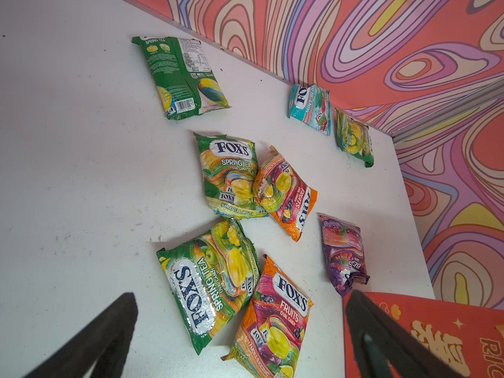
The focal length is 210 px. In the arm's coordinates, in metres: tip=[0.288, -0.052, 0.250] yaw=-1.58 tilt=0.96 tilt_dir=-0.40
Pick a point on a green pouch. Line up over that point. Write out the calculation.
Green pouch: pixel (188, 88)
Spot straight below the gripper: (150, 289)
Gap right in the image ≈ 0.015 m
Gap up in the image ≈ 0.310 m
Image right, in the arm's axes = (cos(yaw), sin(yaw)) = (cos(-1.58), sin(-1.58)) = (-0.009, -1.000)
Image up, in the arm's axes = (-sin(yaw), cos(yaw)) = (1.000, -0.009)
Move = gap right × image right + gap up × image up = 0.015 × (-0.009, -1.000) + 0.310 × (1.000, -0.009) = (0.310, -0.018) m
Target = tip + move = (0.288, -0.052) + (0.310, -0.018) = (0.598, -0.070) m
Length of the move = √(0.310² + (-0.018)²) = 0.311 m
Lined up before moving (within 0.02 m)? 0.311 ≥ 0.02, so no
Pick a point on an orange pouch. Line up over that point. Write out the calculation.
Orange pouch: pixel (287, 198)
Spot straight below the gripper: (150, 289)
Gap right in the image ≈ 0.216 m
Gap up in the image ≈ 0.141 m
Image right, in the arm's axes = (cos(yaw), sin(yaw)) = (cos(-1.58), sin(-1.58)) = (-0.009, -1.000)
Image up, in the arm's axes = (-sin(yaw), cos(yaw)) = (1.000, -0.009)
Move = gap right × image right + gap up × image up = 0.216 × (-0.009, -1.000) + 0.141 × (1.000, -0.009) = (0.139, -0.217) m
Target = tip + move = (0.288, -0.052) + (0.139, -0.217) = (0.427, -0.269) m
Length of the move = √(0.139² + (-0.217)²) = 0.258 m
Lined up before moving (within 0.02 m)? 0.258 ≥ 0.02, so no
